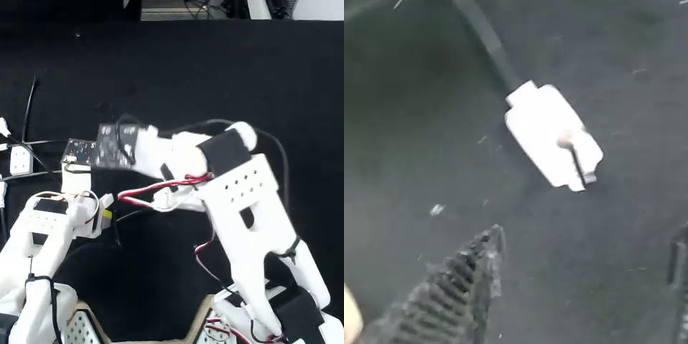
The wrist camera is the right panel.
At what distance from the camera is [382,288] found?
260mm

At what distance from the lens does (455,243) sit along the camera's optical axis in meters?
0.26

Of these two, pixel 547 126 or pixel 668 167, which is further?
pixel 668 167

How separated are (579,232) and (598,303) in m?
0.06

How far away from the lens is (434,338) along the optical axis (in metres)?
0.09

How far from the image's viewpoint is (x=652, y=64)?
0.24m

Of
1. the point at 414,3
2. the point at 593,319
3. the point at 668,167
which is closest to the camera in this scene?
the point at 414,3

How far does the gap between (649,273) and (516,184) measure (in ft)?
0.38

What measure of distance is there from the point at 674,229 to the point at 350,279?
0.21 m

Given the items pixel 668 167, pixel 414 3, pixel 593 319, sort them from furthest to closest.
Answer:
pixel 593 319 > pixel 668 167 > pixel 414 3

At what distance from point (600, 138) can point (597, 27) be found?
0.06 meters

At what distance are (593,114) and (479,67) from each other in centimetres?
7.0

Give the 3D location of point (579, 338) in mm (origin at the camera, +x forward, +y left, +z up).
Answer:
(296, -45, -118)

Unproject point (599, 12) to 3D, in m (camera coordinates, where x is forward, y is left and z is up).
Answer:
(0.230, -0.045, 0.086)

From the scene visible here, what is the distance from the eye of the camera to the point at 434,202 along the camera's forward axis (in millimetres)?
249

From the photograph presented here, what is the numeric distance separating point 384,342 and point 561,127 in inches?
6.93

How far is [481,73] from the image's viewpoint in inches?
9.11

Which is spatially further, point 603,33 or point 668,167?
point 668,167

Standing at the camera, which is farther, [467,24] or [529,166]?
[529,166]

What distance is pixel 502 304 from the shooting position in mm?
275

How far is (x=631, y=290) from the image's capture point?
0.949 feet

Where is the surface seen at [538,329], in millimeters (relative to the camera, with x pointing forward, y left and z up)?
(285, -15, -106)

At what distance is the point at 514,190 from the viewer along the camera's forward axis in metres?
0.25
